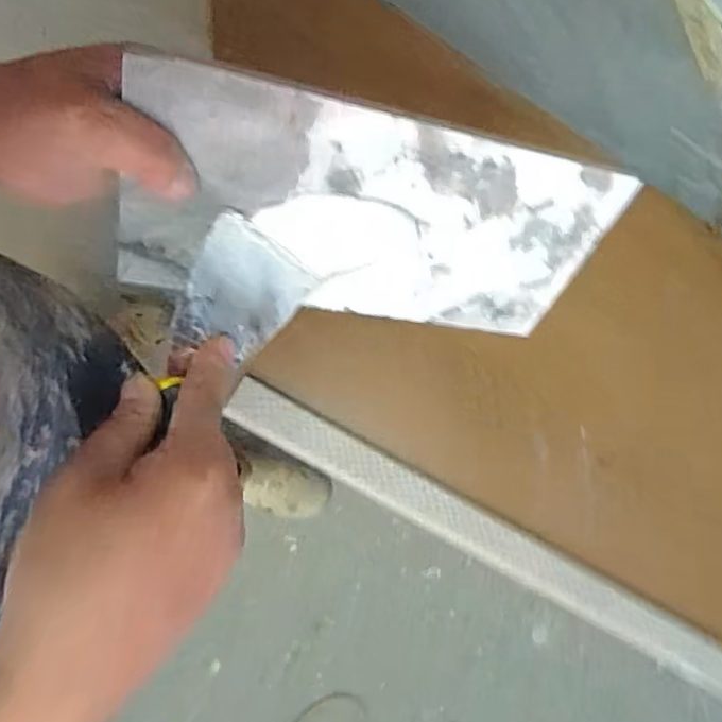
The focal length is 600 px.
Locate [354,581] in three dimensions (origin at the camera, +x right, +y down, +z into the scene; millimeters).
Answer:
(-1, 474, 1436)

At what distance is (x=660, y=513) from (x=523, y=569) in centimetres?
16.6

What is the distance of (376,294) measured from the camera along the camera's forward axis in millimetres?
392

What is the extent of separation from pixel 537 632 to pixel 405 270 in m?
1.36

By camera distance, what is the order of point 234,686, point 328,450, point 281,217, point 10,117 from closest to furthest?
point 10,117 < point 281,217 < point 328,450 < point 234,686

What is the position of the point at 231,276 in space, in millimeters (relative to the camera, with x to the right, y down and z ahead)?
(-69, -49, 341)

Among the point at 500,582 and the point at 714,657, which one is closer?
the point at 714,657

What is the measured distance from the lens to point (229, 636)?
1.40 m

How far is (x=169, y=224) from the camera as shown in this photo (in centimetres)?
33.9

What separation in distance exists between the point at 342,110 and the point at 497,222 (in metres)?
0.12

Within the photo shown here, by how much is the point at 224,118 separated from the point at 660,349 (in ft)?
1.76

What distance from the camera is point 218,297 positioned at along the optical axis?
34.0 cm

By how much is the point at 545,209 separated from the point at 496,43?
1.404 feet

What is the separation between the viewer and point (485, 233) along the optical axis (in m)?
0.35

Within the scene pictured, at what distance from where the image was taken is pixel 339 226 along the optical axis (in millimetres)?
343

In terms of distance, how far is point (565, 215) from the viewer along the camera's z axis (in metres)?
0.34

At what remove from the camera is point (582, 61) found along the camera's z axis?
2.105ft

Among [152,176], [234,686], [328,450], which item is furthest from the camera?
[234,686]

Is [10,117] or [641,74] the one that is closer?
[10,117]

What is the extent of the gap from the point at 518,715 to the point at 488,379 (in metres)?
1.19

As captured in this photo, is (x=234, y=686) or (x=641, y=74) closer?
(x=641, y=74)

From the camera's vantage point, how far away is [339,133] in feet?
0.96

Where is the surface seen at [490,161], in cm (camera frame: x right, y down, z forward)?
(7.1, -10.9, 31.0)
